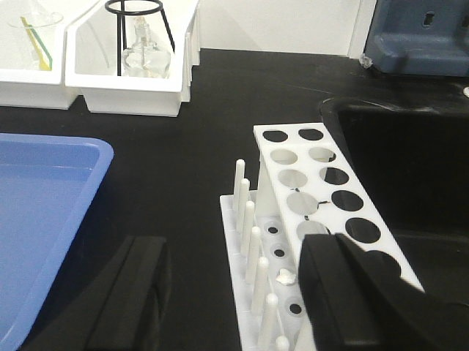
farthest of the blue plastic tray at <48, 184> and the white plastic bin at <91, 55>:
the white plastic bin
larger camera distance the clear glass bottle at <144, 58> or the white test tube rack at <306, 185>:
the clear glass bottle
